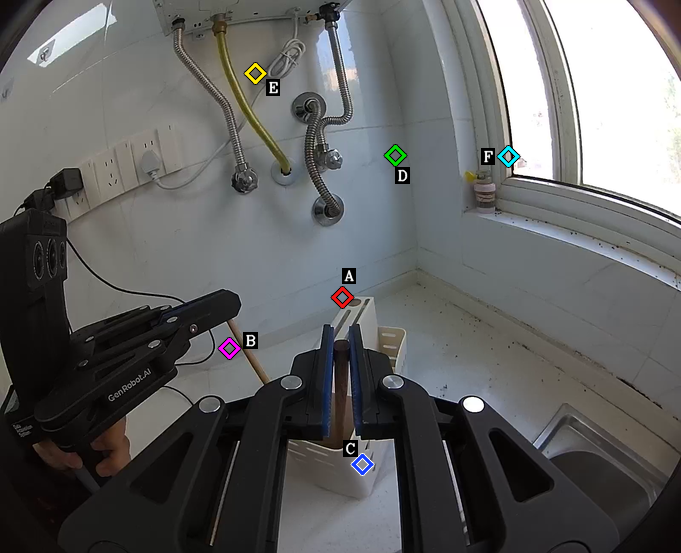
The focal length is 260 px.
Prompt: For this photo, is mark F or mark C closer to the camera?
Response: Mark C is nearer.

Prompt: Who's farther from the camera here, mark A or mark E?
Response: Mark A, I'd say.

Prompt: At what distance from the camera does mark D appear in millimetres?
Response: I'd estimate 532 millimeters.

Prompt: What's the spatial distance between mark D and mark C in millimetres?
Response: Roughly 559 millimeters in a straight line.

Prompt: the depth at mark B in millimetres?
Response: 507 millimeters.

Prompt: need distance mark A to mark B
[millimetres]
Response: Looks like 278 millimeters.

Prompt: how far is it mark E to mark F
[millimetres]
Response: 498 millimeters

